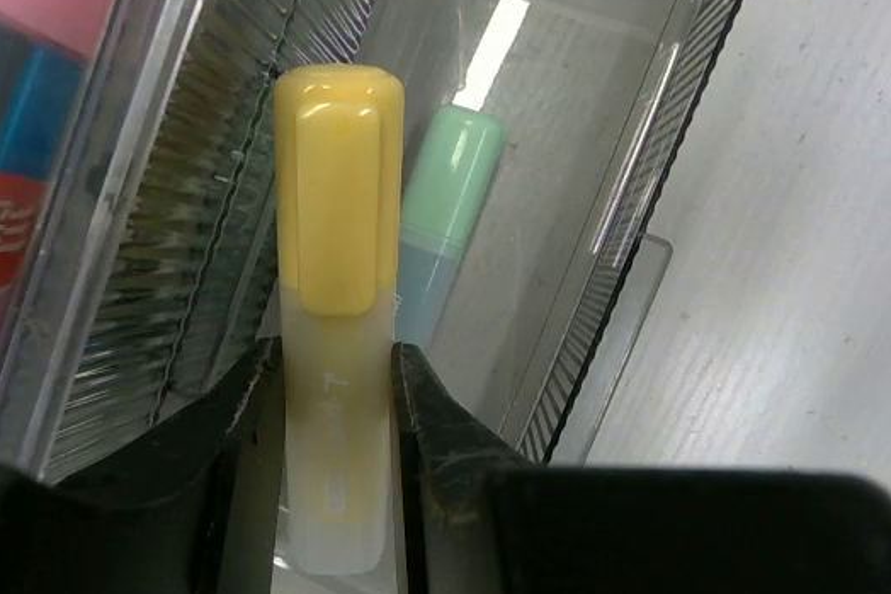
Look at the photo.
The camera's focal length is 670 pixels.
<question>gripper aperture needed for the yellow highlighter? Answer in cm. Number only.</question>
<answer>2.3</answer>
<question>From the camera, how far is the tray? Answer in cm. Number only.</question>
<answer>22.0</answer>
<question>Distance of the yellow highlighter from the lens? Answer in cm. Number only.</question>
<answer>12.2</answer>
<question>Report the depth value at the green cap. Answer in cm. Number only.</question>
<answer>23.2</answer>
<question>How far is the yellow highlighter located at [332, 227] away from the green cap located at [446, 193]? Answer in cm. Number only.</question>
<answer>11.7</answer>
